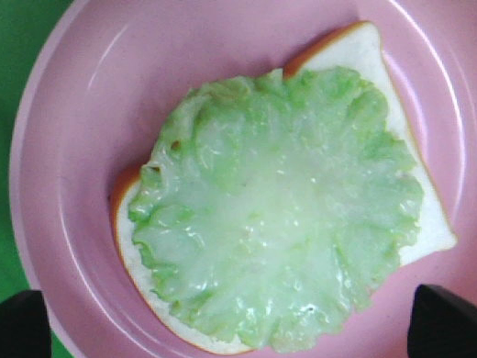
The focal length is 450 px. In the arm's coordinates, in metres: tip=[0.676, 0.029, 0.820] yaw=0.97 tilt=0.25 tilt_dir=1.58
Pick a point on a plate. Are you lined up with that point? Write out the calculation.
Plate: pixel (117, 63)
Going straight down, the gripper lands at: (196, 250)
Gap right in the image ≈ -0.028 m
Gap up in the image ≈ 0.068 m
Image right, in the arm's axes = (cos(yaw), sin(yaw)) = (cos(0.97), sin(0.97)) = (0.565, 0.825)
Image up, in the arm's axes = (-sin(yaw), cos(yaw)) = (-0.825, 0.565)
Move = gap right × image right + gap up × image up = -0.028 × (0.565, 0.825) + 0.068 × (-0.825, 0.565) = (-0.072, 0.015) m
New position = tip + move = (0.676, 0.029) + (-0.072, 0.015) = (0.604, 0.044) m
Length of the move = √((-0.072)² + 0.015²) = 0.074 m
Lined up (within 0.02 m)? 0.074 ≥ 0.02, so no
